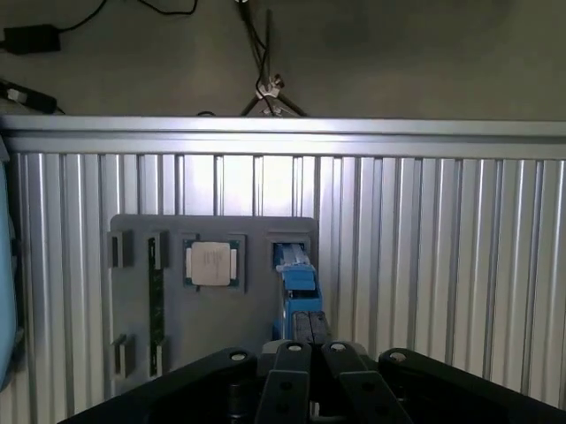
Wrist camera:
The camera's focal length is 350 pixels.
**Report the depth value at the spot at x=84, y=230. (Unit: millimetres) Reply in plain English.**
The depth at the spot at x=84, y=230 is 352 millimetres.

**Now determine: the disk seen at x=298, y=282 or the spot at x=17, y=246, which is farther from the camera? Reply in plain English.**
Between the spot at x=17, y=246 and the disk seen at x=298, y=282, the one that lies farther from the camera is the spot at x=17, y=246.

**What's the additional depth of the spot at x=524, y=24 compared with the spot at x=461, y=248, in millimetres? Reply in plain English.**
The spot at x=524, y=24 is farther from the camera than the spot at x=461, y=248 by 760 millimetres.

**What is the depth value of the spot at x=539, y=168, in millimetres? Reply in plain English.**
The photo places the spot at x=539, y=168 at a depth of 344 millimetres.

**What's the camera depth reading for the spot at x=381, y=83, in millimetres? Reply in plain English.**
Looking through the camera, the spot at x=381, y=83 is about 1118 millimetres away.

